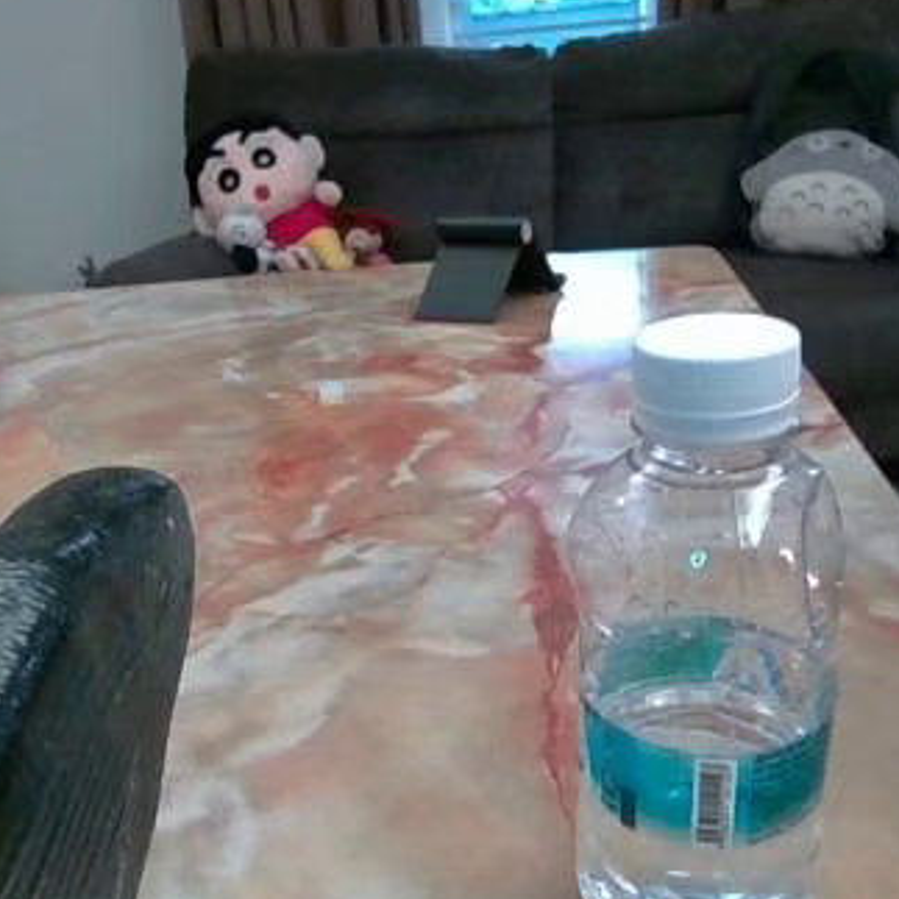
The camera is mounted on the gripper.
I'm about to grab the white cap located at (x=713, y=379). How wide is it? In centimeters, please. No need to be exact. 3 cm
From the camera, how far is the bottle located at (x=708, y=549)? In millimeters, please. 204 mm
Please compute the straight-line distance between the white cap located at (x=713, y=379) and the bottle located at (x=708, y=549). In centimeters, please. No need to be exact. 3 cm
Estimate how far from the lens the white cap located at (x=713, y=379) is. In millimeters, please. 190 mm
